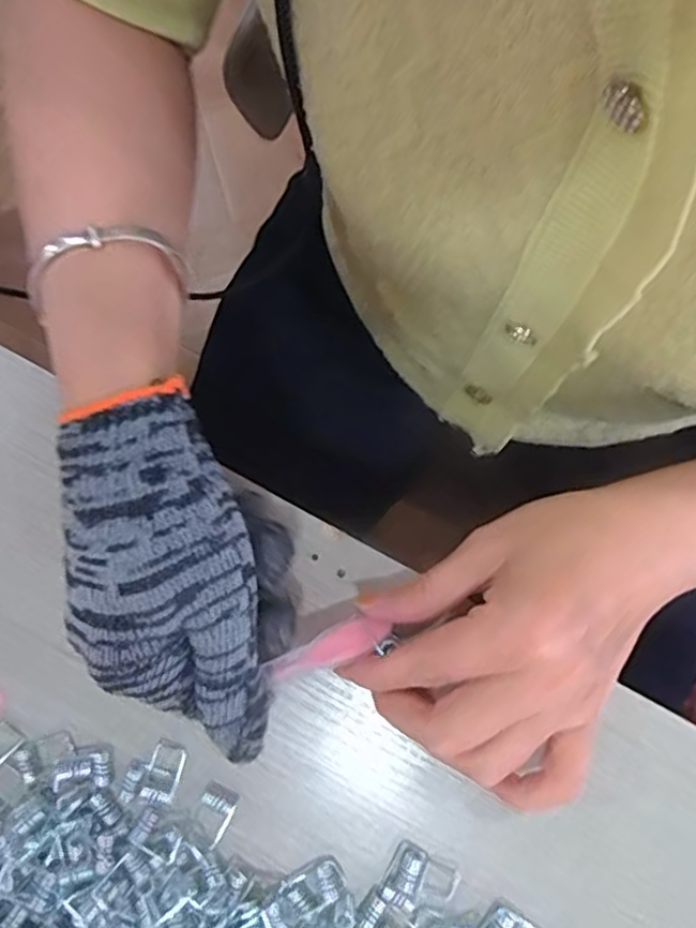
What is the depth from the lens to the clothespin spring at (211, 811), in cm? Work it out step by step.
Edges: (227, 787), (198, 843)
Real size parallel to the image plane: about 2.6 cm
Size in pixels = sqrt((227 - 198)^2 + (843 - 787)^2) = 63 px
Focal length: about 690 px
Distance = focal length * real size / size in pixels = 690 * 2.6 / 63 = 28.5 cm
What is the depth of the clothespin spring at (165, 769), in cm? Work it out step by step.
Edges: (171, 741), (151, 805)
Real size parallel to the image plane: about 2.8 cm
Size in pixels = sqrt((171 - 151)^2 + (805 - 741)^2) = 67 px
Distance = focal length * real size / size in pixels = 690 * 2.8 / 67 = 28.8 cm
